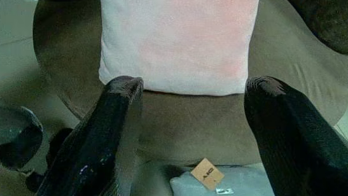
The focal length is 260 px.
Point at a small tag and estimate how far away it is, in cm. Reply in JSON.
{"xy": [208, 172], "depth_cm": 44.6}
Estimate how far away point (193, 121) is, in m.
0.455
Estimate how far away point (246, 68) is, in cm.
40.3
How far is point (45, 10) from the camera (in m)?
0.546
